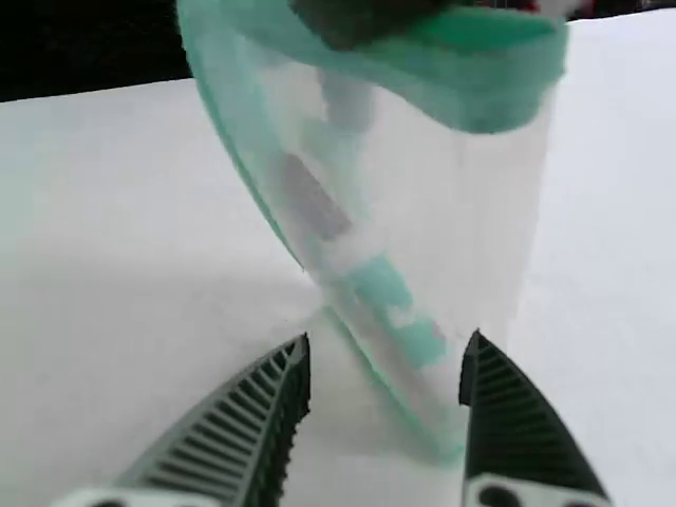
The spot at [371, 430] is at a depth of 25.2 cm.
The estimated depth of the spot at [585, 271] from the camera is 33.2 cm.
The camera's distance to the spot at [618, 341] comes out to 29.9 cm.
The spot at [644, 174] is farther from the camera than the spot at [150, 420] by 15.4 cm.
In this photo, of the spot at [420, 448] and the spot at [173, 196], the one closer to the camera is the spot at [420, 448].
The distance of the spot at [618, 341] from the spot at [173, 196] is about 31.2 cm.
